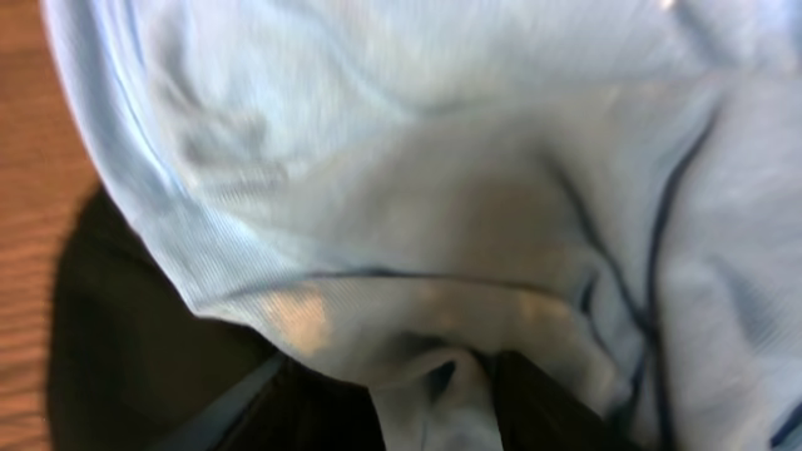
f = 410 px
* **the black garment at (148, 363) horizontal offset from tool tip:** 68mm left.
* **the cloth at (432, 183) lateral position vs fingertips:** 8mm right.
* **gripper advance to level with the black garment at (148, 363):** 12mm.
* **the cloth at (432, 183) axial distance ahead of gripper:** 15mm.
